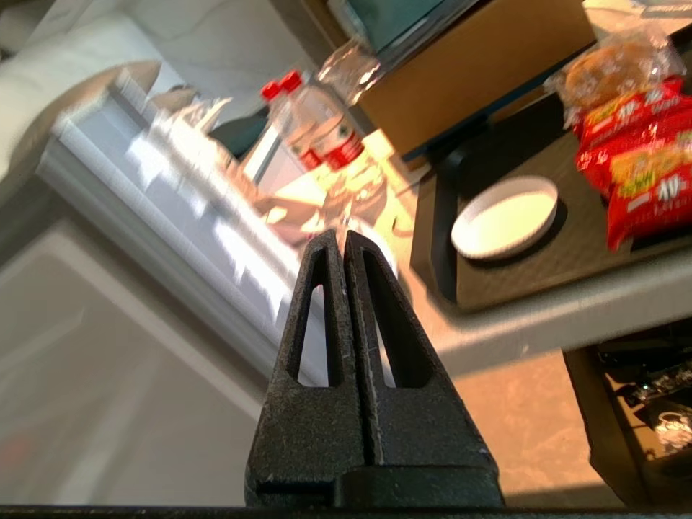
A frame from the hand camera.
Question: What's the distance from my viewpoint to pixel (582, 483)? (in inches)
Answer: 42.6

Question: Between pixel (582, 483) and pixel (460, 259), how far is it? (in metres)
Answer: 0.856

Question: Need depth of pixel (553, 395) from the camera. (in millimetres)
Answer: 1276

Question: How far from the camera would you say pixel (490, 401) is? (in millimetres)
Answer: 1366

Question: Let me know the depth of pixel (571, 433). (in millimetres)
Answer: 1172

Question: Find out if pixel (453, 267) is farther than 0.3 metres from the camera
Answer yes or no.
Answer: yes

